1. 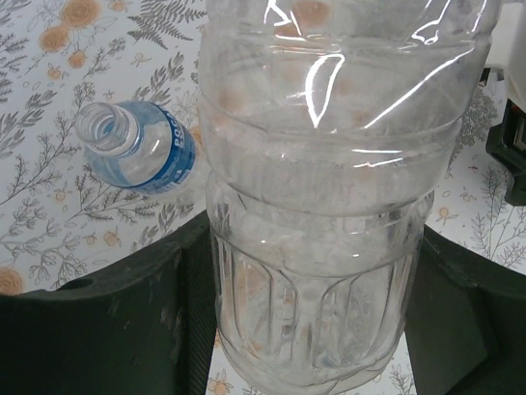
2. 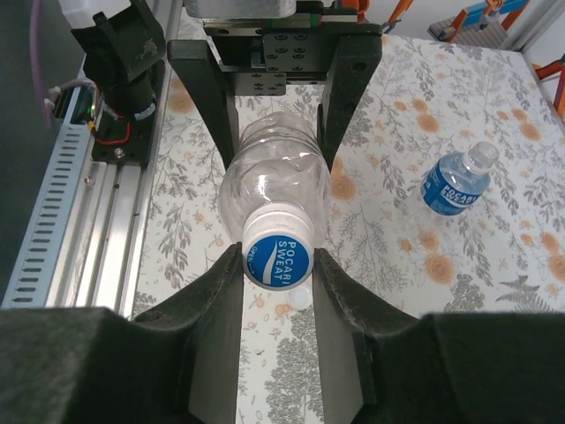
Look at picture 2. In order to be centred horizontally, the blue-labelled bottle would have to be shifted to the left.
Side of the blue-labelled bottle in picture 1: left.
